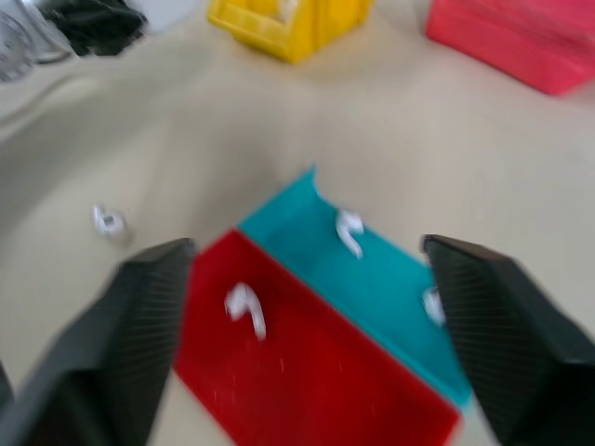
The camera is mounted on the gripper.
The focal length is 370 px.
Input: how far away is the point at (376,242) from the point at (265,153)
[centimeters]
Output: About 12.9 cm apart.
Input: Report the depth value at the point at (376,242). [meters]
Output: It's about 0.247 m away.
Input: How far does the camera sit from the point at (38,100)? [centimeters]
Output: I'd say 38.2 cm.
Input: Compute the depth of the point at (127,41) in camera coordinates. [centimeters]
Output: I'd estimate 27.4 cm.
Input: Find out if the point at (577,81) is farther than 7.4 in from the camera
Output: yes
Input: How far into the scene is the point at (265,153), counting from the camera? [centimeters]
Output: Close to 31.7 cm.
